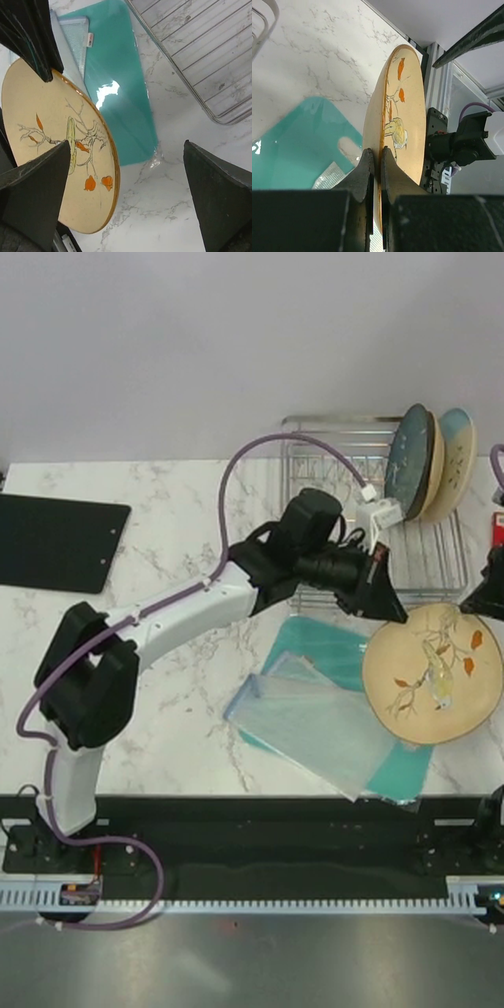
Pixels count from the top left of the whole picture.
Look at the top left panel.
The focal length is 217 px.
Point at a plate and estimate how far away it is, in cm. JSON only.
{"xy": [46, 124], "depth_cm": 24.1}
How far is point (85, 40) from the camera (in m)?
0.397
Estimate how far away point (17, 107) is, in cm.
25.6
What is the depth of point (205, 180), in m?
0.108
